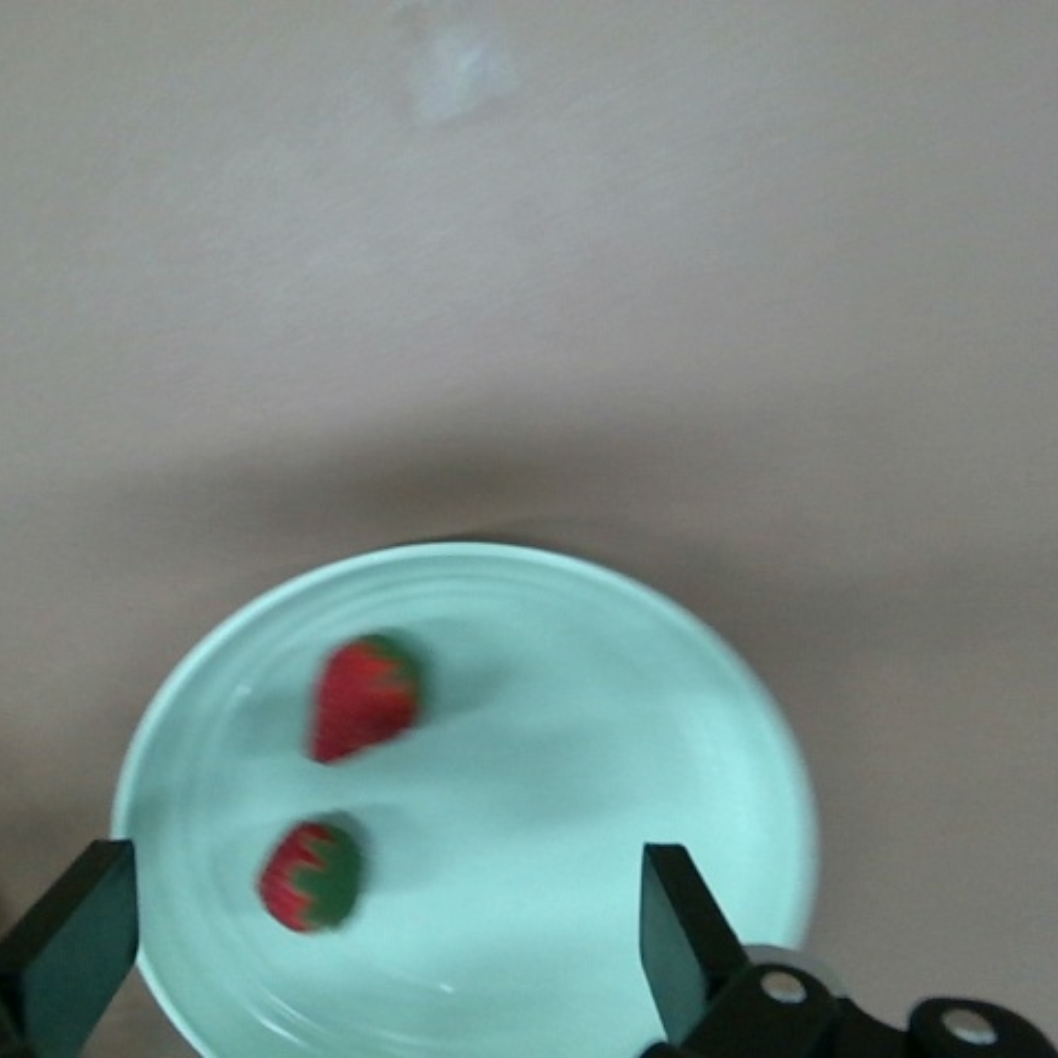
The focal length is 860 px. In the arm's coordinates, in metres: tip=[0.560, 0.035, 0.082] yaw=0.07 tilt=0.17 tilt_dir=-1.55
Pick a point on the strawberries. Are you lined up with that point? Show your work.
Strawberries: pixel (364, 695)
Spot straight below the gripper: (410, 692)
Offset right in the image ≈ -0.013 m
Offset up in the image ≈ 0.002 m
Image right, in the arm's axes = (cos(yaw), sin(yaw)) = (cos(0.07), sin(0.07)) = (0.998, 0.070)
Image up, in the arm's axes = (-sin(yaw), cos(yaw)) = (-0.070, 0.998)
Move = offset right × image right + offset up × image up = -0.013 × (0.998, 0.070) + 0.002 × (-0.070, 0.998) = (-0.013, 0.001) m
New position = tip + move = (0.560, 0.035) + (-0.013, 0.001) = (0.547, 0.036) m
Length of the move = √((-0.013)² + 0.001²) = 0.013 m
Lined up (within 0.02 m)? 0.013 < 0.02, so yes
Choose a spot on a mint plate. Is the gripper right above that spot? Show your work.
Mint plate: pixel (704, 706)
Spot straight below the gripper: (410, 692)
Offset right in the image ≈ 0.084 m
Offset up in the image ≈ -0.009 m
Image right, in the arm's axes = (cos(yaw), sin(yaw)) = (cos(0.07), sin(0.07)) = (0.998, 0.070)
Image up, in the arm's axes = (-sin(yaw), cos(yaw)) = (-0.070, 0.998)
Move = offset right × image right + offset up × image up = 0.084 × (0.998, 0.070) + (-0.009) × (-0.070, 0.998) = (0.084, -0.003) m
New position = tip + move = (0.560, 0.035) + (0.084, -0.003) = (0.644, 0.032) m
Length of the move = √(0.084² + (-0.003)²) = 0.084 m
Lined up (within 0.02 m)? 0.084 ≥ 0.02, so no
